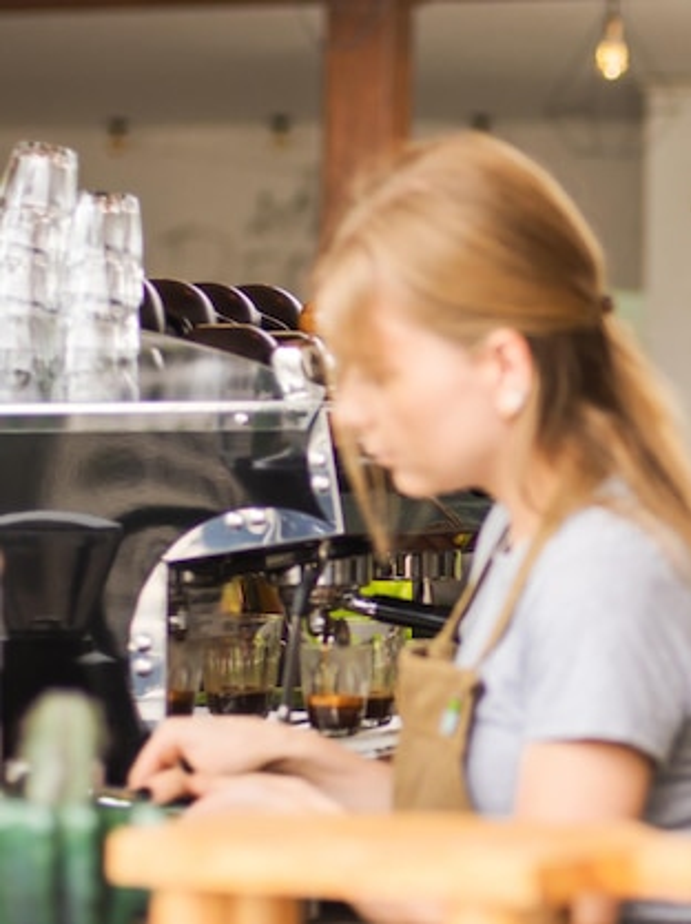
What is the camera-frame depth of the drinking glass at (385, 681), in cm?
259.0
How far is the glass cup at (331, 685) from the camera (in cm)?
253.8
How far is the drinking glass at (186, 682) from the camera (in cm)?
239.4
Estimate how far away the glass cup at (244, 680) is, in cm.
248.2
